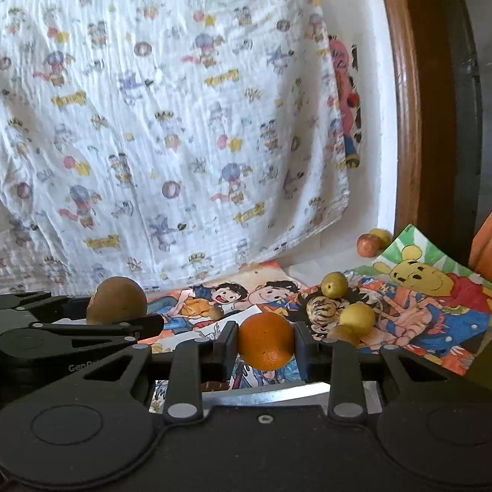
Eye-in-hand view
Q: Planning a pinch grasp: is the yellow fruit seen at column 335, row 284 narrower than the 0.023 m finger gap?
[A] Yes [B] No
A: [B]
Q: Report the point-to-point distance between the yellow fruit seen at column 335, row 284 and the tan round fruit seen at column 118, row 299.
[A] 0.09 m [B] 0.04 m [C] 0.43 m [D] 0.20 m
A: [C]
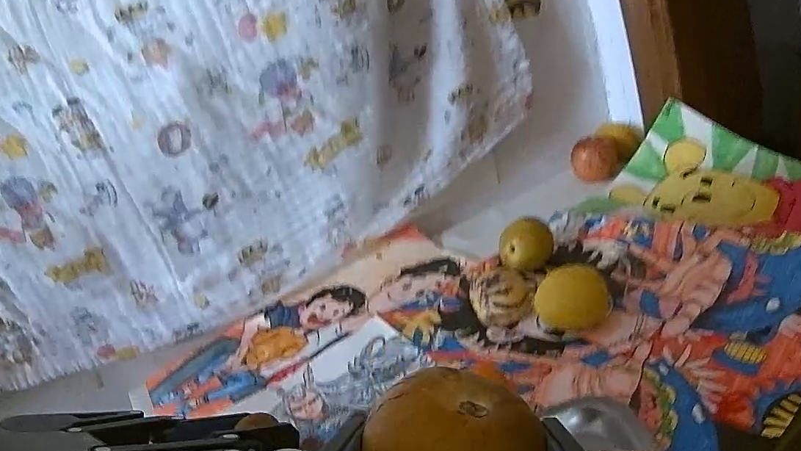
Q: Report the point-to-point distance between the patterned cloth seen at column 175, row 45 and the larger tan fruit seen at column 452, row 450.
[A] 0.29 m [B] 0.52 m
A: [B]
